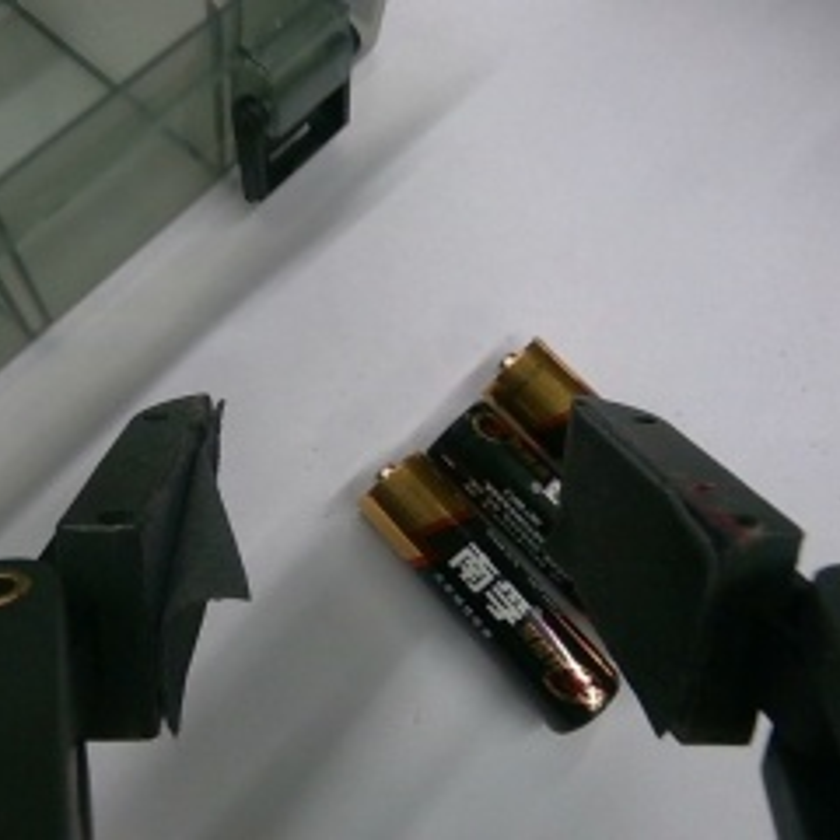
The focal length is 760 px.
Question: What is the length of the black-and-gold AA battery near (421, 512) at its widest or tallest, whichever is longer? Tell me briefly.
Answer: The object referred to as the black-and-gold AA battery near (421, 512) is roughly 48 millimeters long.

